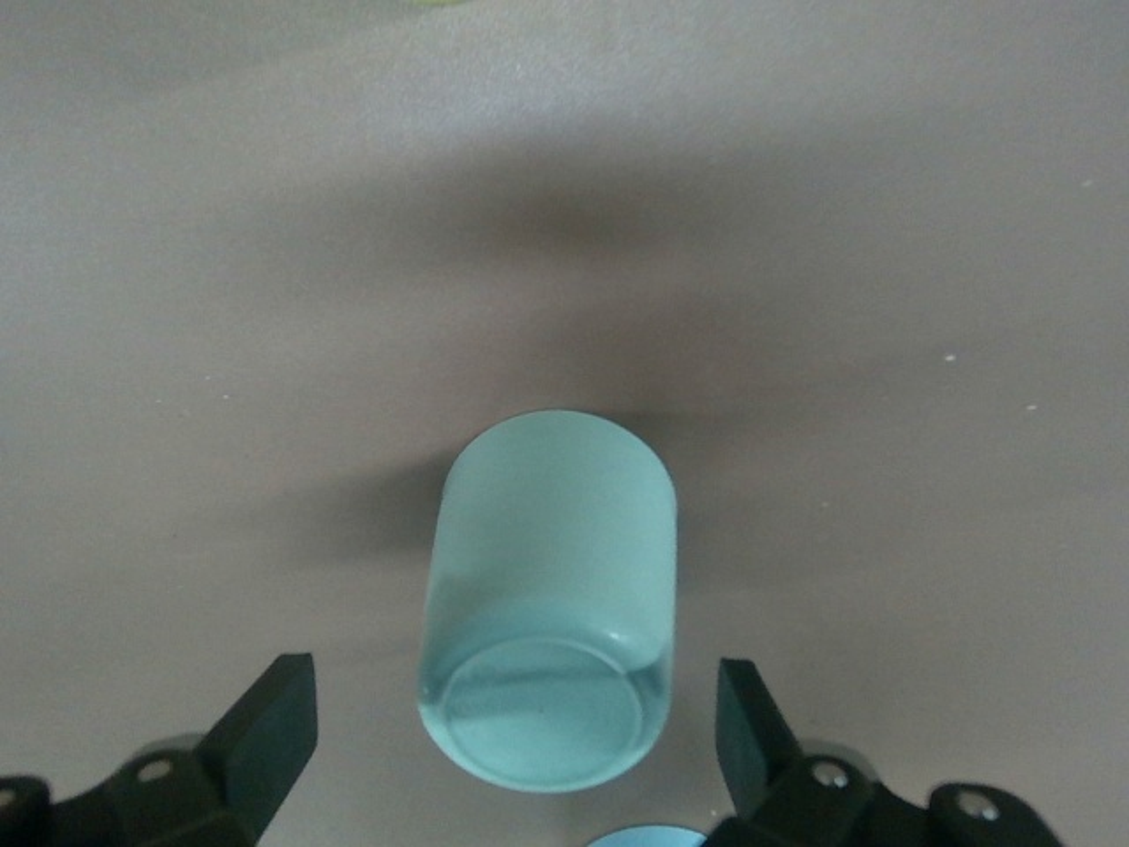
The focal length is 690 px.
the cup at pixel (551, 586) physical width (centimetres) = 6
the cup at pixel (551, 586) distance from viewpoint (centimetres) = 14
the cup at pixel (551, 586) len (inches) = 4
